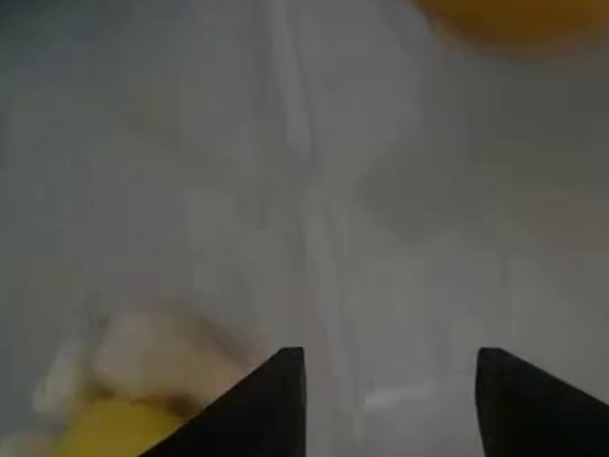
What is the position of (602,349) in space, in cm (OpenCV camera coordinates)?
(10.2, 4.1, 19.6)

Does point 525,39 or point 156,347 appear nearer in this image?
point 525,39

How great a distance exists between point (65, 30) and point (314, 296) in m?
0.214

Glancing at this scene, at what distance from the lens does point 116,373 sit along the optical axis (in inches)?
8.37

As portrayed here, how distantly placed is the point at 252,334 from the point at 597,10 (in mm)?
167

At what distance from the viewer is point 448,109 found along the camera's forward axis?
0.246m

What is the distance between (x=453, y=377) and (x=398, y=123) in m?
0.107

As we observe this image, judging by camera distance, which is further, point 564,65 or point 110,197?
point 110,197

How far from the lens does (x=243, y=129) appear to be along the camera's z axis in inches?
10.92

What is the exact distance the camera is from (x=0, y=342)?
0.927 feet

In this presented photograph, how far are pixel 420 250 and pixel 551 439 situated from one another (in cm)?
15.8

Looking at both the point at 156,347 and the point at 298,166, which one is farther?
the point at 298,166

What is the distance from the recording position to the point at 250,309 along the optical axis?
246 millimetres

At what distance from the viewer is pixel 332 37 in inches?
10.94

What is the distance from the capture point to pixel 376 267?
23.4 centimetres

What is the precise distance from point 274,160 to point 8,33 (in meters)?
0.193

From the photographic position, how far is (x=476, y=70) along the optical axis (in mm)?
248

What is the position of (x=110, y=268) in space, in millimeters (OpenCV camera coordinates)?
(-87, 19, 276)

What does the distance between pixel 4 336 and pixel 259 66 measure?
0.173 m

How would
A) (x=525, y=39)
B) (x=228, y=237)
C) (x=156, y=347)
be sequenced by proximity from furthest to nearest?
(x=228, y=237) → (x=156, y=347) → (x=525, y=39)

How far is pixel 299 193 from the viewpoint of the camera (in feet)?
0.841

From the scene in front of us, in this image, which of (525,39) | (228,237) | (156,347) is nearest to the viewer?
(525,39)

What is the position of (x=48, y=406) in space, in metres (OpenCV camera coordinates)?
(-0.097, 0.068, 0.227)
